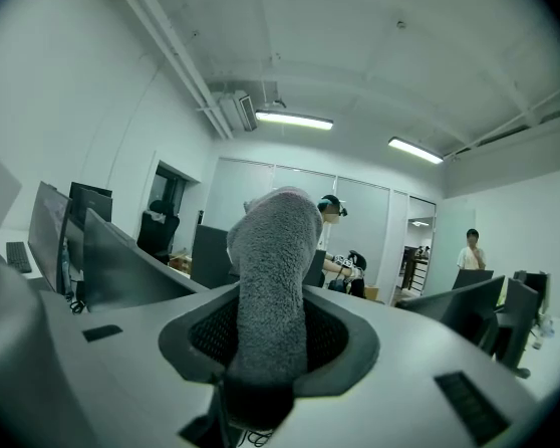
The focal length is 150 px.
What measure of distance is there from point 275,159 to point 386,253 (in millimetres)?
2906

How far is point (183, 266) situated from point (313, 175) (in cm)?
287.4

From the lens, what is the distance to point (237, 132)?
2.809m

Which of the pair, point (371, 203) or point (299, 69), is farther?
point (371, 203)

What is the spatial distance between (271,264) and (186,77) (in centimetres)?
248.6

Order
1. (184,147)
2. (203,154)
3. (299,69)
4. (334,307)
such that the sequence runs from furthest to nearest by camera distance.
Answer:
(203,154) > (184,147) > (299,69) > (334,307)

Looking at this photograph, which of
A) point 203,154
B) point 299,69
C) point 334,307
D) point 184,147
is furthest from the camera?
point 203,154

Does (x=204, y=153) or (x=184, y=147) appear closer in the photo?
(x=184, y=147)

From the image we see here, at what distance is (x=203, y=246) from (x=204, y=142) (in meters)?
2.878

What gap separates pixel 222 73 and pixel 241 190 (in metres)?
2.143

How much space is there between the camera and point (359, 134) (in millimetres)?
2728

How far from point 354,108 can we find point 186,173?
3.340 metres

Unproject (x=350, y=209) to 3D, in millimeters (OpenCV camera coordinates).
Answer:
(1343, -259, 2760)

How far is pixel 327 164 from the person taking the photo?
2.768 meters

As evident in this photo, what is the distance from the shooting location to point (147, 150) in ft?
4.561

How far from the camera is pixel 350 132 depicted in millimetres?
2735

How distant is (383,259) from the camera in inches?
108.06

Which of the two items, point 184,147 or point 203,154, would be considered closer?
point 184,147

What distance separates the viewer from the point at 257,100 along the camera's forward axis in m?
2.371

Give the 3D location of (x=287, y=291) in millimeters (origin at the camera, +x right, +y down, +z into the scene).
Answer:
(4, 38, 82)

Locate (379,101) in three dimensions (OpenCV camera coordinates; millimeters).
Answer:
(1782, -2045, 1910)

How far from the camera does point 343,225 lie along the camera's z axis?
9.078 ft

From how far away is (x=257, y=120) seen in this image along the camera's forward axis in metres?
2.663
